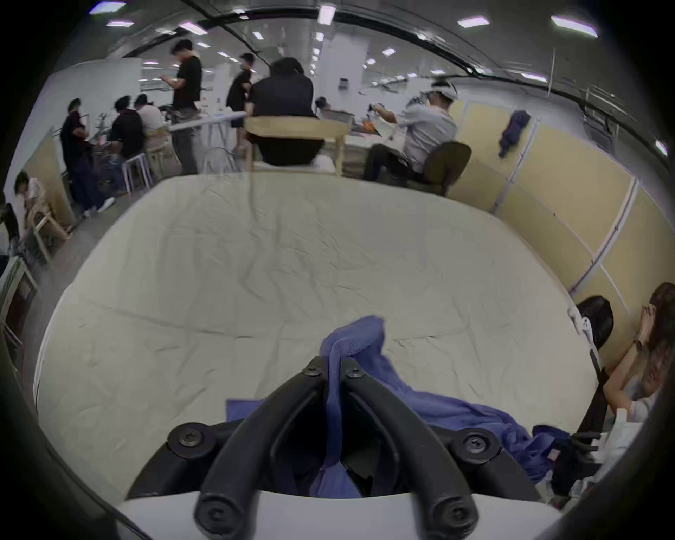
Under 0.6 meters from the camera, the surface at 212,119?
No
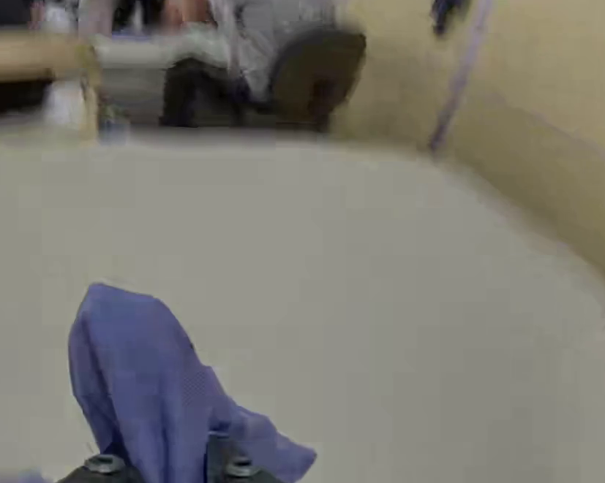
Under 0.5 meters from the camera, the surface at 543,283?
No
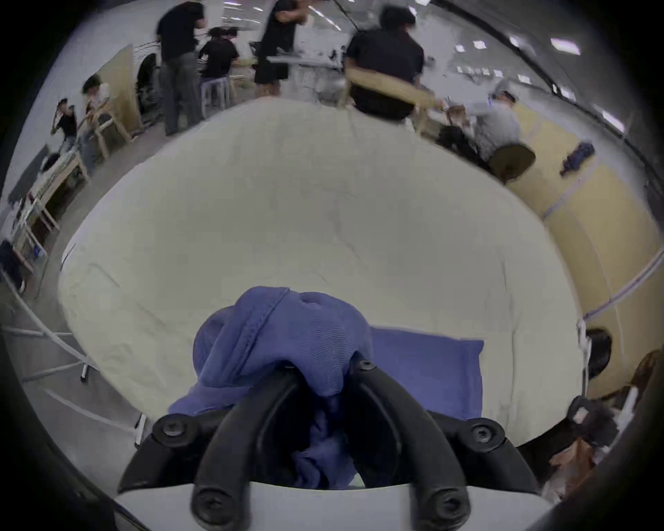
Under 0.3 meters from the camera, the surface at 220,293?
Yes
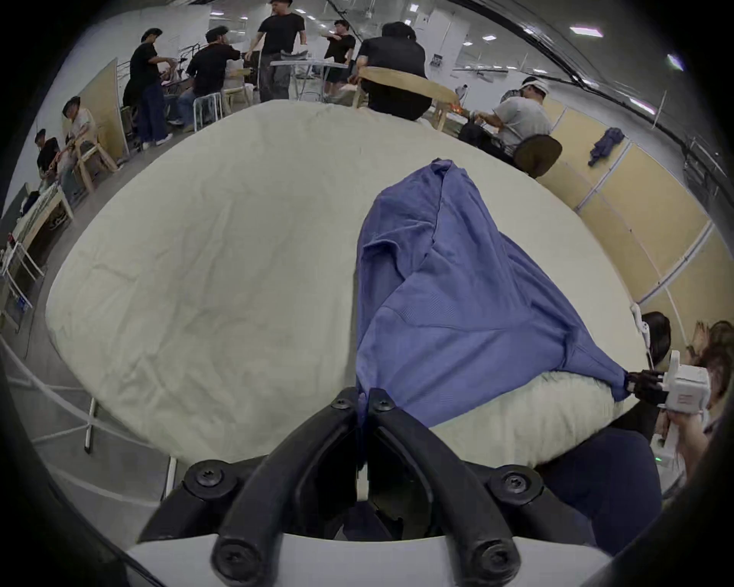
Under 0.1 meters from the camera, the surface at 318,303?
No
